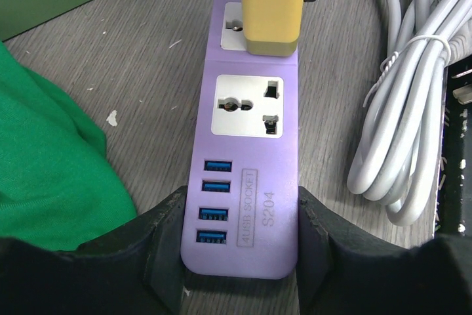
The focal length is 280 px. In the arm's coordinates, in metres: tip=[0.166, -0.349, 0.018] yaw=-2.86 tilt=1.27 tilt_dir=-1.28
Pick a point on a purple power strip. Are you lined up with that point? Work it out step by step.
Purple power strip: at (239, 243)
Spot straight below the gripper: (239, 193)
Offset right in the picture ≈ 0.001 m
Offset up in the picture ≈ -0.028 m
Picture right, in the arm's axes = (cos(yaw), sin(yaw)) = (cos(-2.86), sin(-2.86)) = (-0.961, -0.278)
Picture up, in the arm's axes = (-sin(yaw), cos(yaw)) = (0.278, -0.961)
Move = offset right × picture right + offset up × picture up = 0.001 × (-0.961, -0.278) + (-0.028) × (0.278, -0.961) = (-0.009, 0.027) m
New position = tip + move = (0.166, -0.349) + (-0.009, 0.027) = (0.157, -0.322) m
Distance to move = √((-0.009)² + 0.027²) = 0.028 m
Lined up (within 0.02 m)? 0.028 ≥ 0.02, so no
